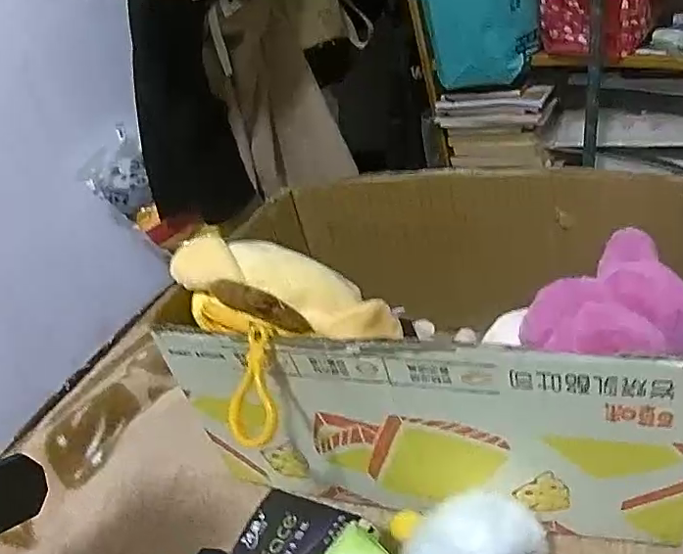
Compared to the point at [340, 300], how much farther from the lens is the point at [658, 96]?
=> 59.4 cm.
Say whether the point at [331, 455] is located less than 10 cm from the camera that shot this.
=> No.
Could you check which is nearer to the camera, the point at [152, 304] or the point at [3, 99]?
=> The point at [3, 99].
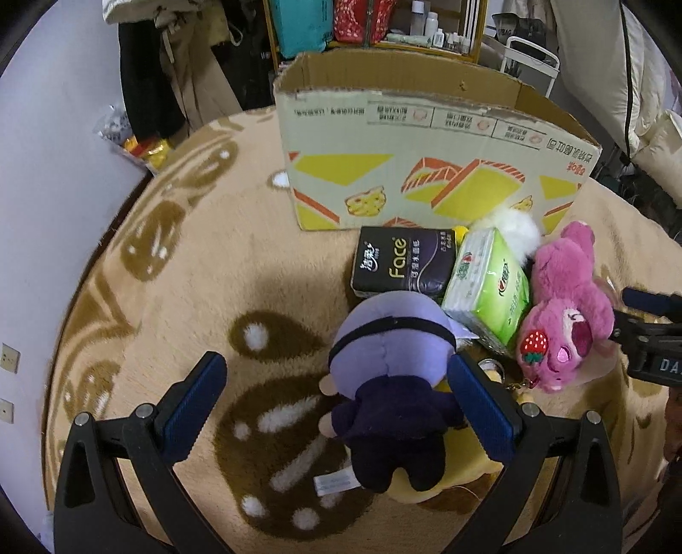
Compared to the point at [440, 341], how much farther from the lens is the point at [403, 249]?
=> 5.0 cm.
Say whether the point at [466, 151] is located less than 30 cm from the camera that shot this.
=> Yes.
Could you check which is nearer to the camera, the point at [197, 154] or the point at [462, 334]?
=> The point at [462, 334].
